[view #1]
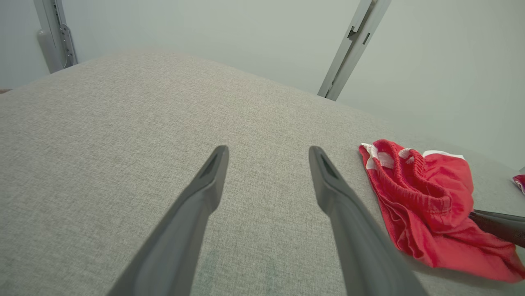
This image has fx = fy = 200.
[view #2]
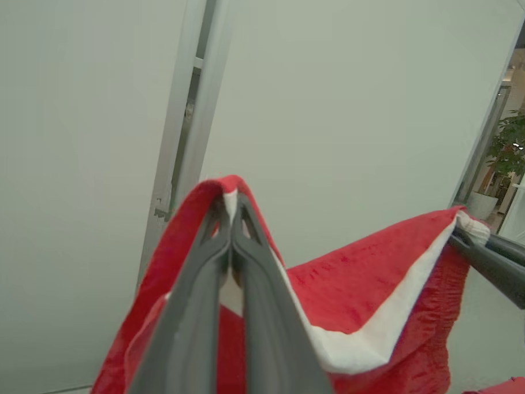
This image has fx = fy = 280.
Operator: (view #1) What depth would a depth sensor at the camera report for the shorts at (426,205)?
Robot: Around 19.0 cm.
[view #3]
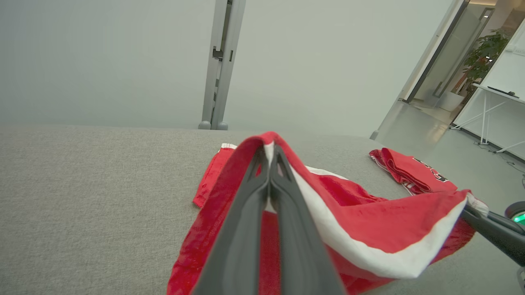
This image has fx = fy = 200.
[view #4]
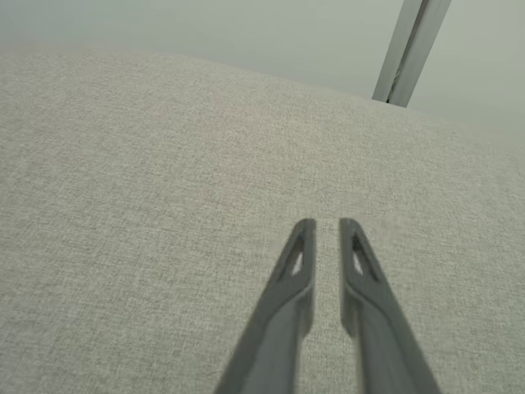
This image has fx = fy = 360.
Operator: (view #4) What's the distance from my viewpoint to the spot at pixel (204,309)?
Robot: 17.6 cm.
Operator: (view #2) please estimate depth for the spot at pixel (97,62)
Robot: The depth is 37.0 cm.
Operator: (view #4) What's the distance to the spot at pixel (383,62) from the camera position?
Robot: Estimated at 66.9 cm.
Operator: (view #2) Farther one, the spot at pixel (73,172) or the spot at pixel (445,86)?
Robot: the spot at pixel (445,86)
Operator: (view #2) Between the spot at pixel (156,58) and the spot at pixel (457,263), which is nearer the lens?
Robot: The nearer one is the spot at pixel (457,263).
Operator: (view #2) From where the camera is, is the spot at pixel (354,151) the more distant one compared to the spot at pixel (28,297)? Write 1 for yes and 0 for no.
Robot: 1
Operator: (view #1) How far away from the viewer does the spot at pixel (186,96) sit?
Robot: About 29.4 cm.
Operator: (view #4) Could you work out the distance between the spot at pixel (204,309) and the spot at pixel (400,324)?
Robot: About 12.6 cm apart.
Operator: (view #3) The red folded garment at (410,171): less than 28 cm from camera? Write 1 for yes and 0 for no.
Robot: 0
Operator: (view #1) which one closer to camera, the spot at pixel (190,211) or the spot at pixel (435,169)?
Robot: That's the spot at pixel (190,211).
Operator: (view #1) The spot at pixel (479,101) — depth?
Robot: Maybe 68.4 cm.
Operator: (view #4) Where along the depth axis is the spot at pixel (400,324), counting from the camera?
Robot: 6.7 cm from the camera.
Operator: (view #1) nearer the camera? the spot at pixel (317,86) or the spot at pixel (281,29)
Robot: The spot at pixel (281,29).
